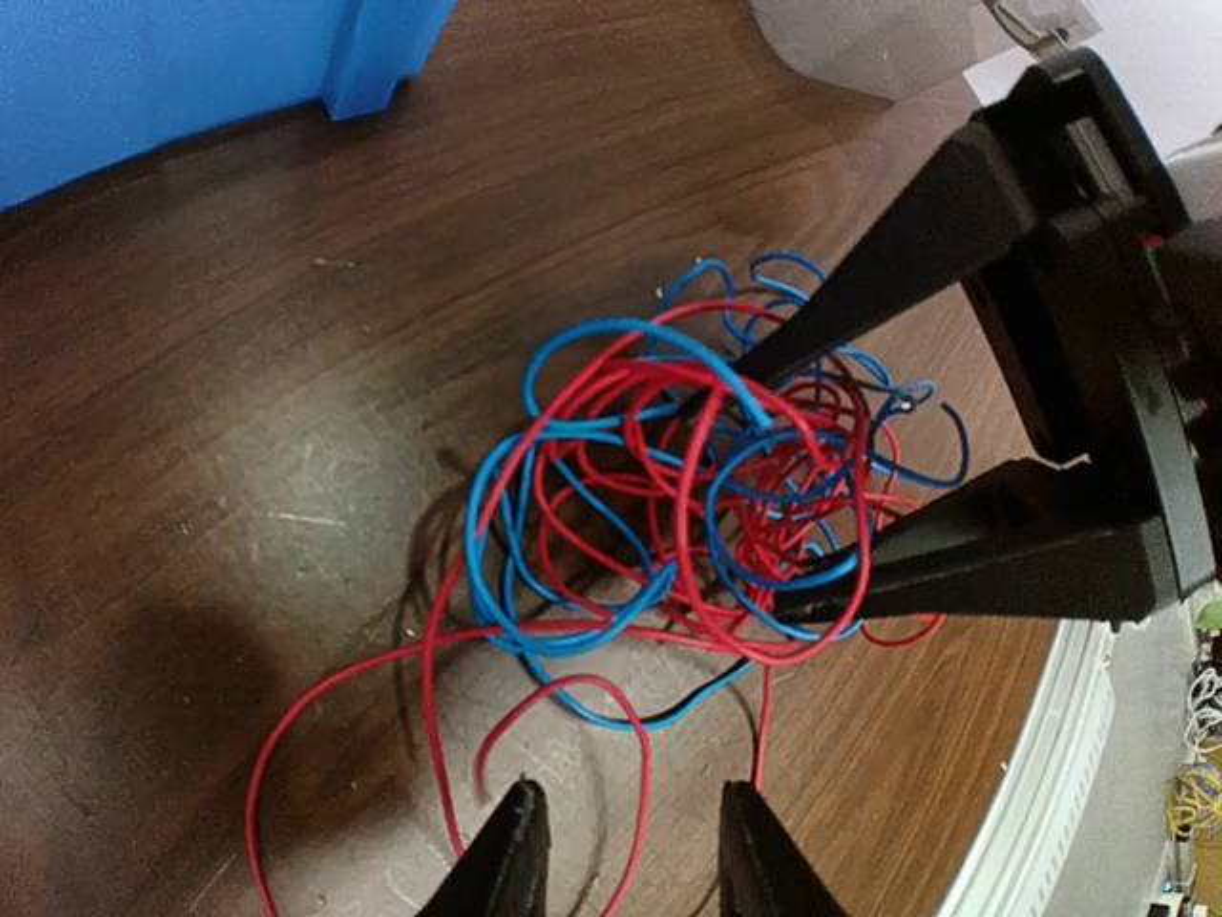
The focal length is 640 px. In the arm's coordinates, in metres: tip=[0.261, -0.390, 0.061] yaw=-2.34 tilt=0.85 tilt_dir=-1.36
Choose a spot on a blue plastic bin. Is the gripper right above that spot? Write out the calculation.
Blue plastic bin: pixel (205, 48)
Spot straight below the gripper: (510, 757)
Gap right in the picture ≈ -0.094 m
Gap up in the picture ≈ 0.134 m
Picture right, in the arm's axes = (cos(yaw), sin(yaw)) = (cos(-2.34), sin(-2.34)) = (-0.696, -0.718)
Picture up, in the arm's axes = (-sin(yaw), cos(yaw)) = (0.718, -0.696)
Move = gap right × picture right + gap up × picture up = -0.094 × (-0.696, -0.718) + 0.134 × (0.718, -0.696) = (0.162, -0.026) m
New position = tip + move = (0.261, -0.390) + (0.162, -0.026) = (0.423, -0.416) m
Distance to move = √(0.162² + (-0.026)²) = 0.164 m
Lined up (within 0.02 m)? 0.164 ≥ 0.02, so no
